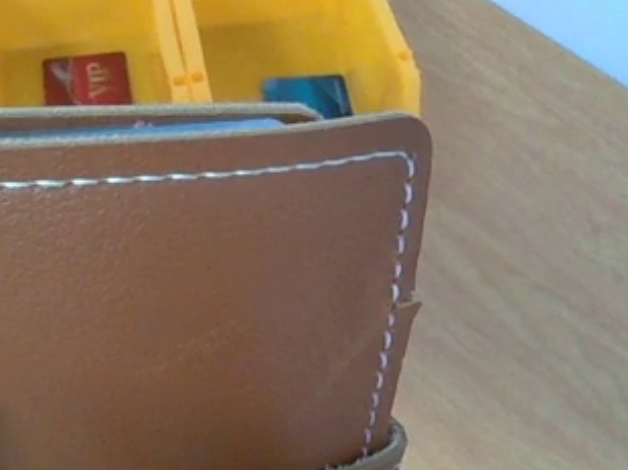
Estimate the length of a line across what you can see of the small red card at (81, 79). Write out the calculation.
Physical size ≈ 5.3 cm
Edge pixels: (45, 79), (128, 79)
Apparent size = 128 - 45 = 83 px
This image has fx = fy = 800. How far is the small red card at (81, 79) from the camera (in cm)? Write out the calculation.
Depth = focal length · physical size / apparent size = 800 · 5.3 / 83 = 51.1 cm
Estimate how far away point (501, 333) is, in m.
0.437
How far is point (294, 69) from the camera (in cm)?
51.8
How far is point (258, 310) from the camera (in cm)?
8.1
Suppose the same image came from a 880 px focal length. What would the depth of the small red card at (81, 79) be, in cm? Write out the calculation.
Depth = focal length · physical size / apparent size = 880 · 5.3 / 83 = 56.2 cm
